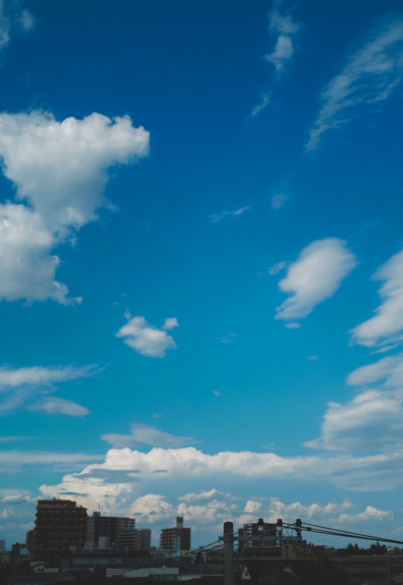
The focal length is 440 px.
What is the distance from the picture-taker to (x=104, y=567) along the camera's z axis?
76.1 metres

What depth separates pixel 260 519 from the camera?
22.4m

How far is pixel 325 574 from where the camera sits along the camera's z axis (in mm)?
67312

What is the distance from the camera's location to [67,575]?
222 feet

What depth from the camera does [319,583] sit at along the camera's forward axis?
62250 mm

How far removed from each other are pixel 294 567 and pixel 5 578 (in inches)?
1963

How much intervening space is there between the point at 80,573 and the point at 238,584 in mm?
27065

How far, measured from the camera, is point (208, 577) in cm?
6862

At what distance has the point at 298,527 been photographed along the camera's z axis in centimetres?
2289

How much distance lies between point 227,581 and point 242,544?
3.99 meters

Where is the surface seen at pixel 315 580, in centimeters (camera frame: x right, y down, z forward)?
(1663, 4204, 6412)

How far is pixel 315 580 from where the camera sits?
64250 millimetres

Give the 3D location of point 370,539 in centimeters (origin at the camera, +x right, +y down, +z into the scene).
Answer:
(754, 1103, 1961)

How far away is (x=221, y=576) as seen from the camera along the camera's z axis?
6788 centimetres

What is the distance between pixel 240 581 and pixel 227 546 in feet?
171

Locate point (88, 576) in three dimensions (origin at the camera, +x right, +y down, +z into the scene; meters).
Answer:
(-17.45, 43.90, 67.94)

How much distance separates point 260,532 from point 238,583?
149 ft
